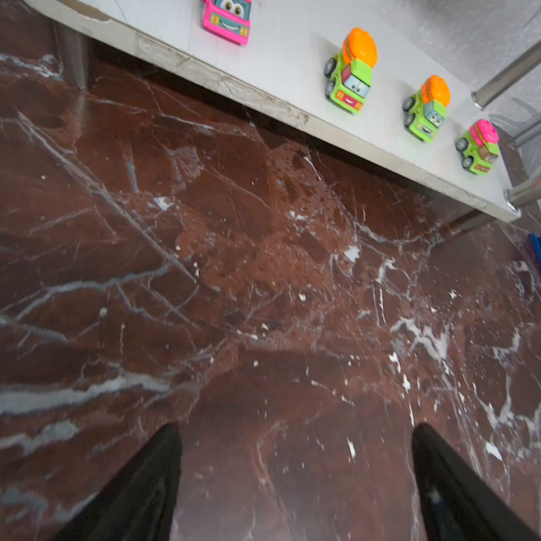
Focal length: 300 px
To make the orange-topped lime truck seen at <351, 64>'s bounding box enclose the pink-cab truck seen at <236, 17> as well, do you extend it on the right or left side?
left

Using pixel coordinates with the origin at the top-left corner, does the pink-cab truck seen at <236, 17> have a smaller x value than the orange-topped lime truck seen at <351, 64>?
yes

